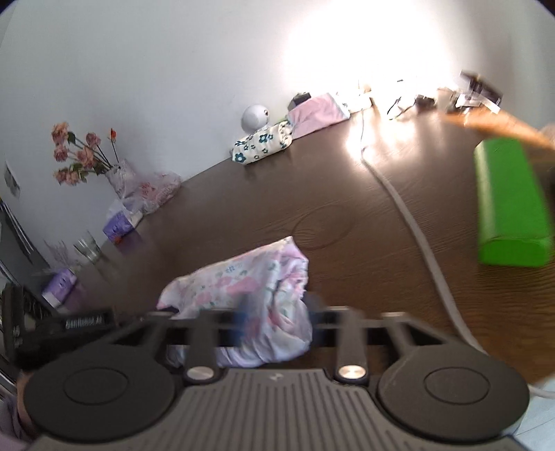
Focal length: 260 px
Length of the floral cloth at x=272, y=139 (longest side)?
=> 17.9 centimetres.
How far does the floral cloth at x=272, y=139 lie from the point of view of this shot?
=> 61.6 centimetres.
